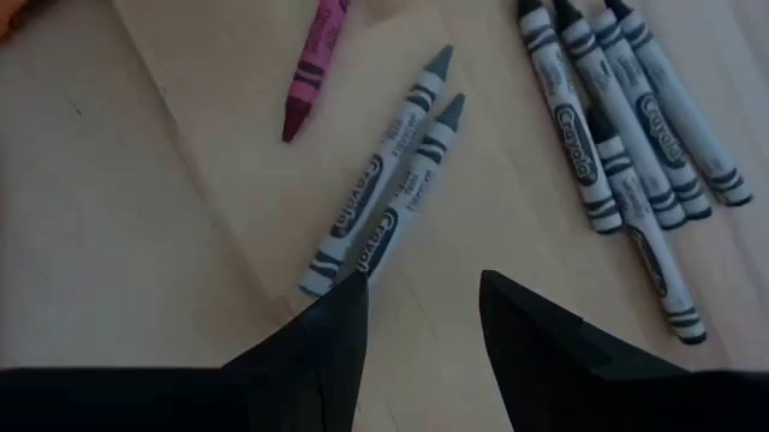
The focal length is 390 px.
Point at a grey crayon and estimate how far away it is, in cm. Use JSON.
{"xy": [644, 232], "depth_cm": 13.4}
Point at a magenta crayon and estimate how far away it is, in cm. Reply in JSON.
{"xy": [319, 61], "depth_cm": 12.1}
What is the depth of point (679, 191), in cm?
13.6
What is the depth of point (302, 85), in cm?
12.0
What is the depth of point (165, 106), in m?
0.122
